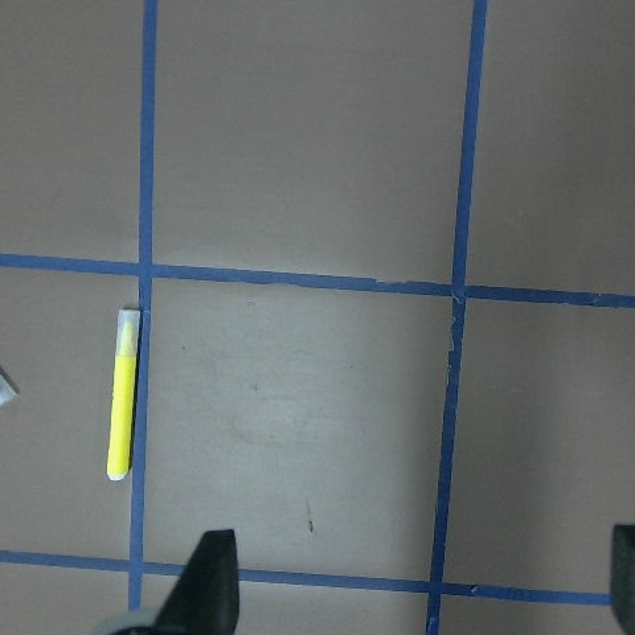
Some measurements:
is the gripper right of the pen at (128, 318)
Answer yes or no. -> yes
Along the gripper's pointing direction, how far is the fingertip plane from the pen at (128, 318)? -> 0.310 metres
